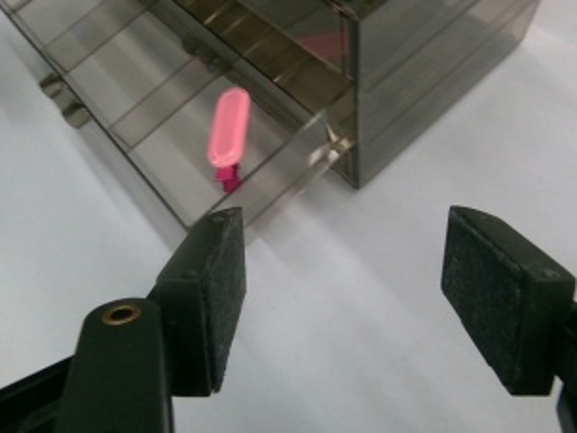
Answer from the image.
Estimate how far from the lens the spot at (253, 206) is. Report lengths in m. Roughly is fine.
0.16 m

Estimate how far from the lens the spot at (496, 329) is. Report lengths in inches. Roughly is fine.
3 in

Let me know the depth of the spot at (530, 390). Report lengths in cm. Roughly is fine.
7 cm

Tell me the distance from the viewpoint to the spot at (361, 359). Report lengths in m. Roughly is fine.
0.17 m

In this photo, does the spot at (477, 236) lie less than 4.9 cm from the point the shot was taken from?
no

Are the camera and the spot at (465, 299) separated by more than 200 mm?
no

